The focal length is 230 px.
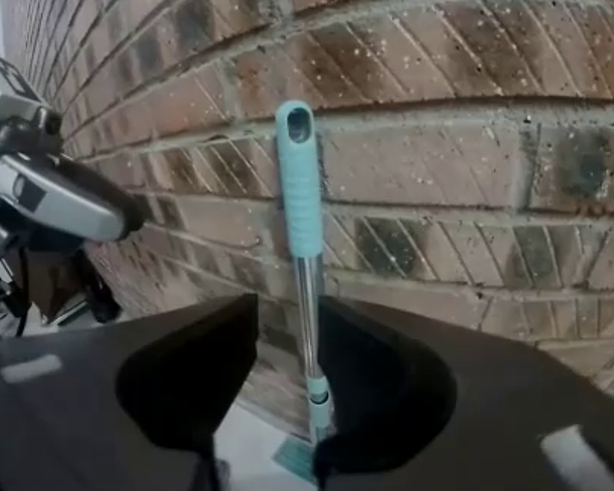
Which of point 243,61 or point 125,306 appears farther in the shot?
point 125,306

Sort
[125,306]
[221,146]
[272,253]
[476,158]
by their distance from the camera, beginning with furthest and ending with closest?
1. [125,306]
2. [272,253]
3. [221,146]
4. [476,158]

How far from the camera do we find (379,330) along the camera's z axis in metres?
0.08

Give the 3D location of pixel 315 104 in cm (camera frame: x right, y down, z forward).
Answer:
(0.6, -8.2, 11.8)

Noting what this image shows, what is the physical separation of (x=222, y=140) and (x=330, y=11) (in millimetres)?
123

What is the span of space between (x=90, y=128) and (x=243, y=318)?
1.465 feet

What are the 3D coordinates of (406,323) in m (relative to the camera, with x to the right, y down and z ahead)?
(0.033, 0.027, 0.077)

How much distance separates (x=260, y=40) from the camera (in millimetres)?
102

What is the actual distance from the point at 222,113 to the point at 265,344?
13.02 inches

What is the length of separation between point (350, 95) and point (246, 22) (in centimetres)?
8.4

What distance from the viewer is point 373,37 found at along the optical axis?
83 millimetres

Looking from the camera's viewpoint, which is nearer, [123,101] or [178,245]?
[123,101]

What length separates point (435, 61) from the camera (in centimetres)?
8.1

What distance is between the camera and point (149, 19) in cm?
11.1

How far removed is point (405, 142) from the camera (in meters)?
0.11

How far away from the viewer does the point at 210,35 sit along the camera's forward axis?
4.30 inches

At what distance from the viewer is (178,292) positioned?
1.389 feet
